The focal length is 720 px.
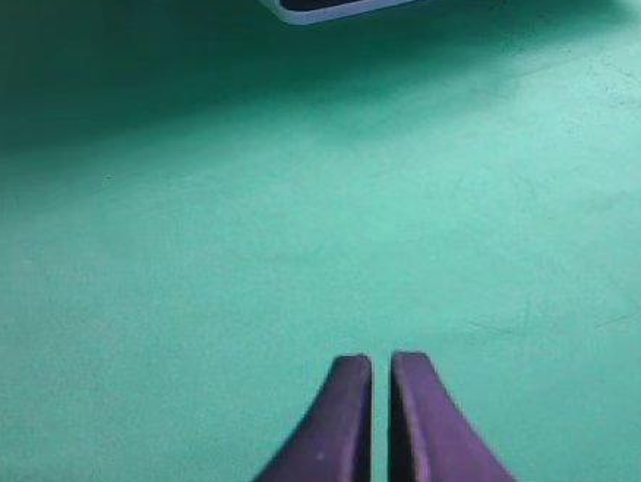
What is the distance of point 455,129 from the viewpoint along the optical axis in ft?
1.579

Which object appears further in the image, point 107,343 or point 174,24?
point 174,24

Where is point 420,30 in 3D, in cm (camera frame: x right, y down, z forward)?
(8.3, -17.4, 58.6)

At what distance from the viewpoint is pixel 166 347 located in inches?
13.74

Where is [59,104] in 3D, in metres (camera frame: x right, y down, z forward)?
(-0.174, -0.092, 0.497)

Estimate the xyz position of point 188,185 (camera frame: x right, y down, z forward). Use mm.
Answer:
(-79, -33, 437)

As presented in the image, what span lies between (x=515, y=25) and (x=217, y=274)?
1.184 ft

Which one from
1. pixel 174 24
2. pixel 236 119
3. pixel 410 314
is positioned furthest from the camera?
pixel 174 24

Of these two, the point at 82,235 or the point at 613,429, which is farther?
the point at 82,235

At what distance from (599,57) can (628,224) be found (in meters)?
0.199

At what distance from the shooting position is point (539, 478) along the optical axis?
0.977 feet

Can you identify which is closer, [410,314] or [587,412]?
[587,412]

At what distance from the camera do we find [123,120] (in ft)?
1.592

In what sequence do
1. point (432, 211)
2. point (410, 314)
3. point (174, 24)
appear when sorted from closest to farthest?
1. point (410, 314)
2. point (432, 211)
3. point (174, 24)

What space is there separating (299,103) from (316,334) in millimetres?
207

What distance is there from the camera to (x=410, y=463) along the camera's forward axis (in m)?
0.085

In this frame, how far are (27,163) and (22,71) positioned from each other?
0.111 metres

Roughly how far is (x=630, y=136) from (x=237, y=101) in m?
0.270

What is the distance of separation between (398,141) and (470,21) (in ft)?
0.621

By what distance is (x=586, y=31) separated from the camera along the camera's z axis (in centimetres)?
58.4

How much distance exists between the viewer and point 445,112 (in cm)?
49.6

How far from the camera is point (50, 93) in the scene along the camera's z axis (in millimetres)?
507

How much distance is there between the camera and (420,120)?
48.9 cm
